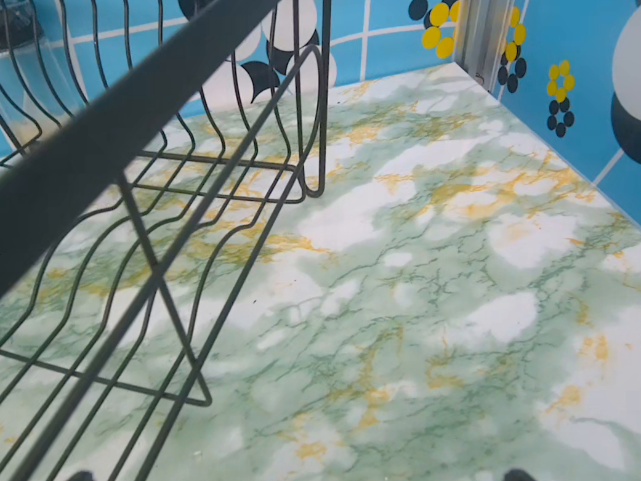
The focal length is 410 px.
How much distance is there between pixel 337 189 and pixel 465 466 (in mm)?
190

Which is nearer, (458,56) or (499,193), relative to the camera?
(499,193)

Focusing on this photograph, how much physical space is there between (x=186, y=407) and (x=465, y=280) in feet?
0.546

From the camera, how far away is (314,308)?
0.235m

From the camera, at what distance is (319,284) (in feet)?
0.813

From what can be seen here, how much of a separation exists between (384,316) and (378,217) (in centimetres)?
7.9

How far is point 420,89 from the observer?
410 mm

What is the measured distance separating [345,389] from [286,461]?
0.140 feet

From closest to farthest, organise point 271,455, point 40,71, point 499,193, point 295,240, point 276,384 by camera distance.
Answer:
1. point 271,455
2. point 276,384
3. point 295,240
4. point 499,193
5. point 40,71

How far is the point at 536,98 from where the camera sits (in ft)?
1.387

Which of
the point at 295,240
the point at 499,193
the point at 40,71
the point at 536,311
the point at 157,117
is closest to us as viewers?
the point at 157,117

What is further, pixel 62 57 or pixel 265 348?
pixel 62 57

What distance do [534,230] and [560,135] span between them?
175mm

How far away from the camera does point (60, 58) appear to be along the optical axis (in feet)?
1.189

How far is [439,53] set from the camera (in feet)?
1.543

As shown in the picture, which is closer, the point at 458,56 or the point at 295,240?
the point at 295,240

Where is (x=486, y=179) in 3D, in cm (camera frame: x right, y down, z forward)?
(11.8, -4.0, 31.1)

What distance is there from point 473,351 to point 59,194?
19.7cm

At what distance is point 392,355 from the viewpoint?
21.3 centimetres

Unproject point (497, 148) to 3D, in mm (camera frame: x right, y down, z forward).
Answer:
(136, -66, 338)

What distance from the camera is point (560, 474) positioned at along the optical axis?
17.2 centimetres

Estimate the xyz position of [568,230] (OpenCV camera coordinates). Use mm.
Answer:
(152, -5, 271)

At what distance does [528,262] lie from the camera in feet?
0.833
